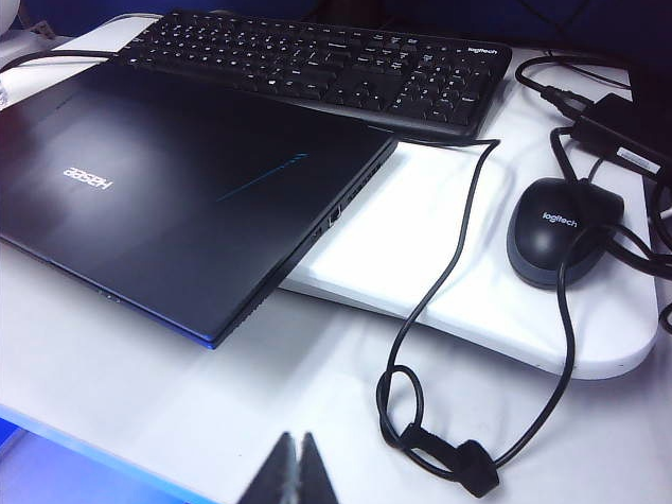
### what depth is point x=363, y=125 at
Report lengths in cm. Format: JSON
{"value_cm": 40.3}

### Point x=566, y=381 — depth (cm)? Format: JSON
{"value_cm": 26.0}

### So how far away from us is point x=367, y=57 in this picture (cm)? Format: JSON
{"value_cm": 49.8}

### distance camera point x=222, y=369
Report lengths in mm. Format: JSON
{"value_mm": 328}

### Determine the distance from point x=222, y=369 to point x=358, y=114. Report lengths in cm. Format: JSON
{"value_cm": 25.6}

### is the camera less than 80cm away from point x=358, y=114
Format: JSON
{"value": true}

